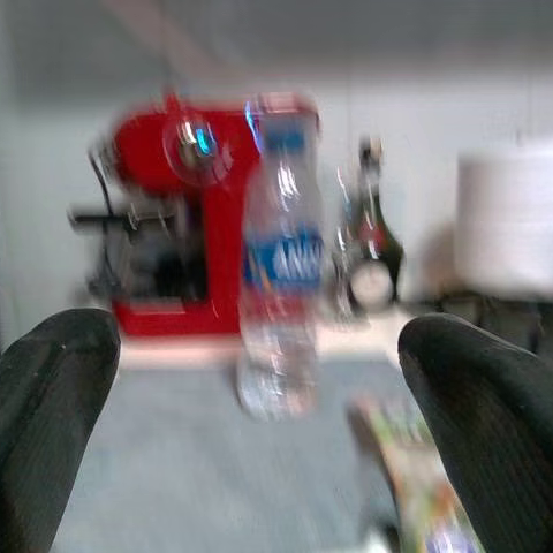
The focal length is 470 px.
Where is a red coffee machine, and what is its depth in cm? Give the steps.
Position in the image: (182, 158)
Edges: (131, 334), (212, 104)
Apparent size = sqrt((212 - 131)**2 + (334 - 104)**2) = 244 px
Actual size ~ 27.6 cm
Depth = focal length * actual size / apparent size = 470 * 27.6 / 244 = 53.2 cm
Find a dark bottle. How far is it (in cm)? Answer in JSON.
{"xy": [375, 275], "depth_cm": 64.2}
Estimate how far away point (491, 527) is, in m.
0.07
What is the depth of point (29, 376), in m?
0.07
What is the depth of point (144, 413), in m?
0.37
